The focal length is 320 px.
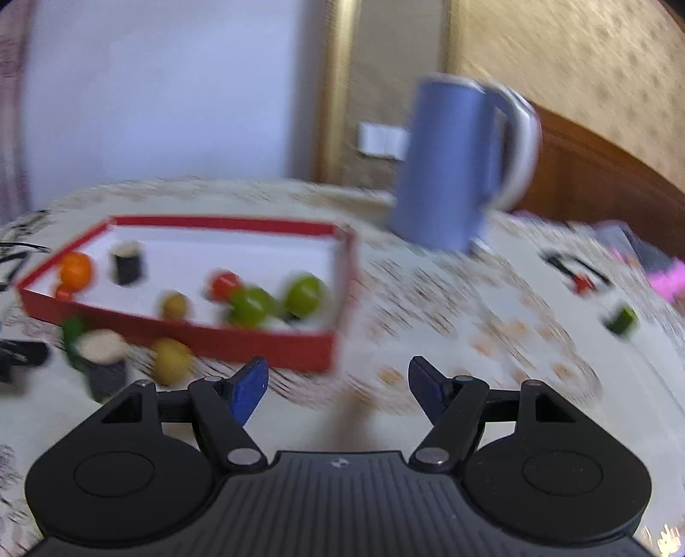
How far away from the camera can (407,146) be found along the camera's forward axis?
0.395m

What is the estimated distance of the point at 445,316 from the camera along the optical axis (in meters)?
0.268

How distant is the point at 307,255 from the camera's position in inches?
13.33

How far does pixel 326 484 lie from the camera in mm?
49

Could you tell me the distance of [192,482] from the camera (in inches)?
1.79

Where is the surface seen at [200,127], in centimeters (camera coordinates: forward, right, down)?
(84.3, -43.4, -49.4)

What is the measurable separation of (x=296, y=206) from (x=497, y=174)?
31.7 cm

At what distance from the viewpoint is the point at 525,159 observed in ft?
0.975

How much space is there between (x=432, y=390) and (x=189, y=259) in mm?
292

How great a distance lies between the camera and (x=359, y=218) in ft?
1.593

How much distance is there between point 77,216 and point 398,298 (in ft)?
1.928

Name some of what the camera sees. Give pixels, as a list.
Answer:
- small green block (620,319)

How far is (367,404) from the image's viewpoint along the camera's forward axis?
0.183 metres

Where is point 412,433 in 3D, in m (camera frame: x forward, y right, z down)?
(0.164, 0.041, 0.083)

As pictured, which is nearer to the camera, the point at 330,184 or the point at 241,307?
the point at 241,307

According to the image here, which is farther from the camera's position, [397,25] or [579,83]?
[579,83]

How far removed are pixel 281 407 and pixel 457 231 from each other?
31.5 centimetres

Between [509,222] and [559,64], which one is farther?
[559,64]
